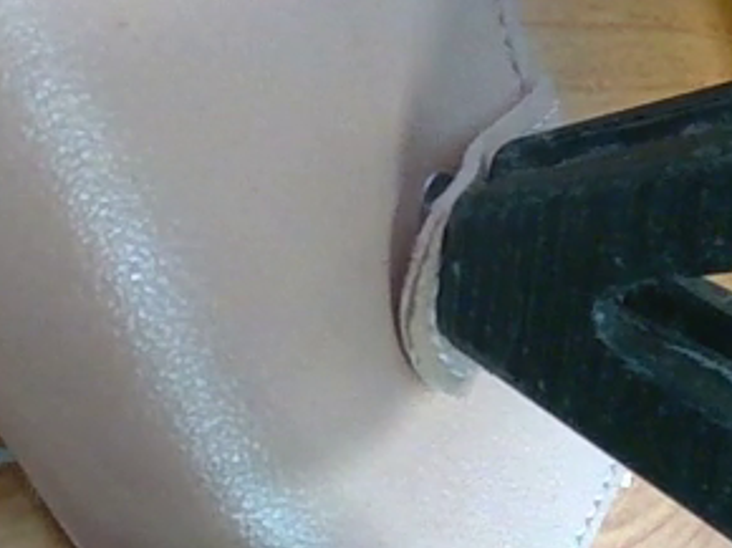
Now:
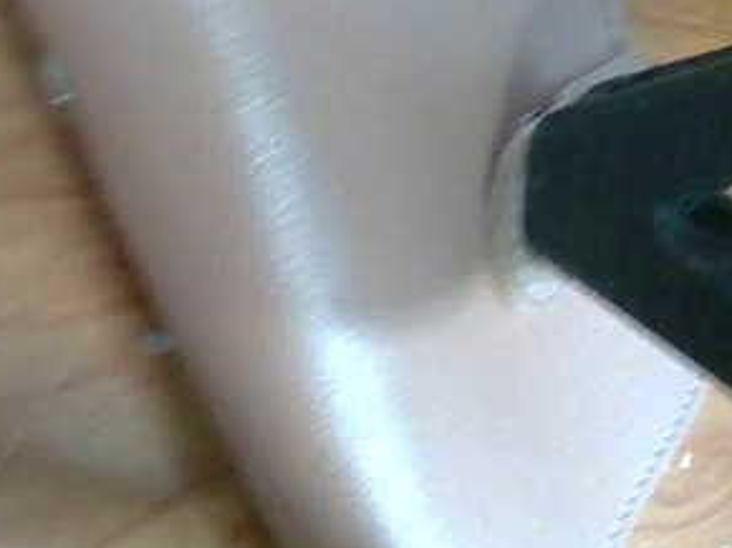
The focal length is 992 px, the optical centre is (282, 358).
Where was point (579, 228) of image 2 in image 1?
moved
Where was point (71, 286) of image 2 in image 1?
out of view
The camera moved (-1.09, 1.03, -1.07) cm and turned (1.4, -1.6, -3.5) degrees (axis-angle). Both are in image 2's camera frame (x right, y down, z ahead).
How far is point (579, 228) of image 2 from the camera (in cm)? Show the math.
In image 1: it moved, so can't triangulate
Estimated depth: about 9.9 cm
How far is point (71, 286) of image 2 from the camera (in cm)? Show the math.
In image 1: out of view, so can't triangulate
Estimated depth: about 8.8 cm
